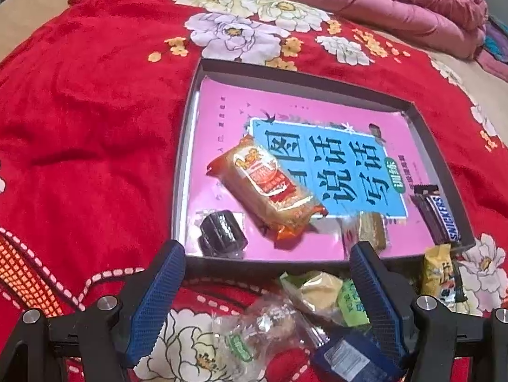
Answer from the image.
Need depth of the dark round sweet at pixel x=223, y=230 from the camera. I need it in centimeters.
19.7
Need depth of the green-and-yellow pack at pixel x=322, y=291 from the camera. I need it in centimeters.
18.5
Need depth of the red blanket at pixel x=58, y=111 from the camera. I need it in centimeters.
23.3
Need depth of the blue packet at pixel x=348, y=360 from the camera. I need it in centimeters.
16.2
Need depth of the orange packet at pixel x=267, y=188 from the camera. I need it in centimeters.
22.8
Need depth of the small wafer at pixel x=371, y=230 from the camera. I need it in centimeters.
22.8
